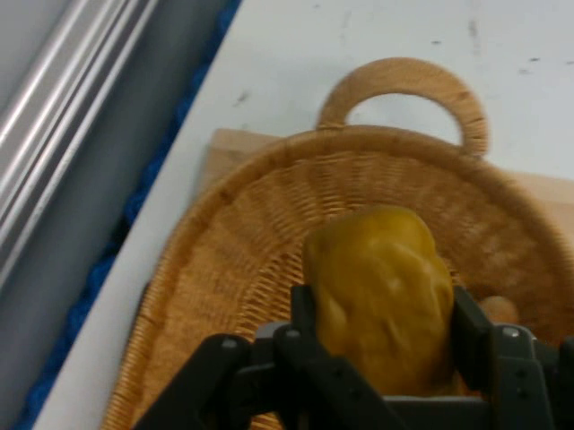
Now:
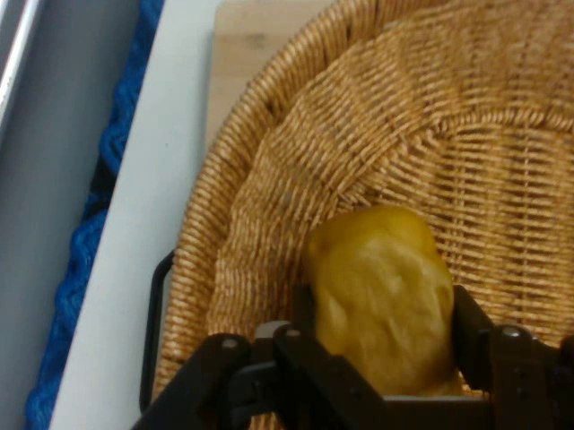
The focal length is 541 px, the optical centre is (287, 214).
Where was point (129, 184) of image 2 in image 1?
[140, 229]
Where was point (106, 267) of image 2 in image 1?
[115, 278]
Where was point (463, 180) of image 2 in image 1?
hidden
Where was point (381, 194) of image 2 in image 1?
[290, 257]
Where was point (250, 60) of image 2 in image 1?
[230, 165]
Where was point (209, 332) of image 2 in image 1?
[166, 314]
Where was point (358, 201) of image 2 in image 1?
[276, 259]
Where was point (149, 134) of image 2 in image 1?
[159, 200]
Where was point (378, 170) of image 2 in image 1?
[291, 242]
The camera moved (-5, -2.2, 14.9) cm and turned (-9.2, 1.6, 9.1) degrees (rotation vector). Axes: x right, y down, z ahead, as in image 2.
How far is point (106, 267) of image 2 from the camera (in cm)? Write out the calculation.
Same point in image 1: (115, 278)
Lens distortion: small
Corrected for the turn = (115, 278) rotated by (9.2, -1.6, -9.1) degrees = (106, 219)
Parallax in y = 219 - 267 = -48 px
Pixels from centre = 219 - 214 = 5 px
Depth = (focal length * move down - pixels from centre * move ahead) / parallax = (541 * (-2.2) - 5 * 14.9) / (-48) = (-1190.2 - 74.5) / (-48) = -1264.7 / (-48) = 26.3 cm
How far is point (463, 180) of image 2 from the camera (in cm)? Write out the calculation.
Same point in image 1: hidden, so can't triangulate
Depth ~ 23.7 cm
